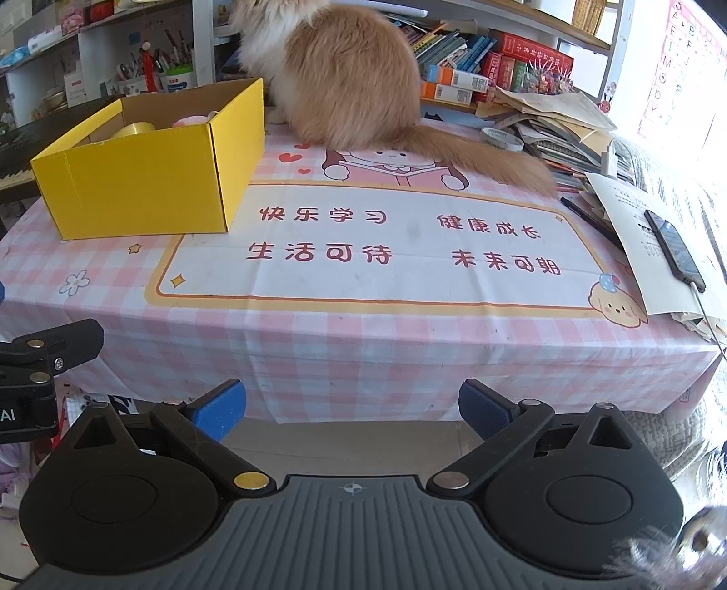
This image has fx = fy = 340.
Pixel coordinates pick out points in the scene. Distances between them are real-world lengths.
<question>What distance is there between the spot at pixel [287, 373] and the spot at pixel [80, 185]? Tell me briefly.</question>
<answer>Just about 11.5 in.</answer>
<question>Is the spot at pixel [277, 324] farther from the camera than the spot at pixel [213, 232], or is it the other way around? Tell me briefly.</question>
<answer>The spot at pixel [213, 232] is the more distant one.</answer>
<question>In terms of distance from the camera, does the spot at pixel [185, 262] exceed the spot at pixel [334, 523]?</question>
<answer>Yes</answer>
